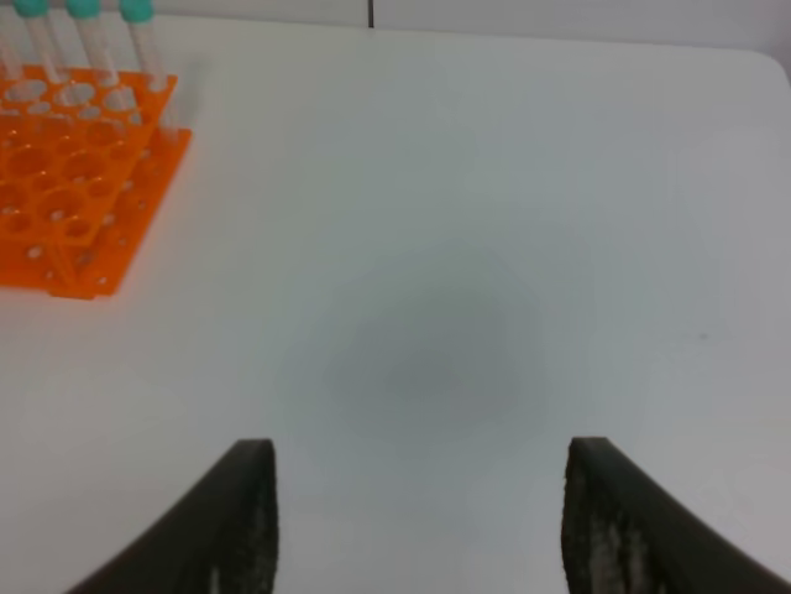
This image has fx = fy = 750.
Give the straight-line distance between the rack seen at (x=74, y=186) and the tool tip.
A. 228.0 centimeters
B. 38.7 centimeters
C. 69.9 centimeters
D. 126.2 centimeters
B
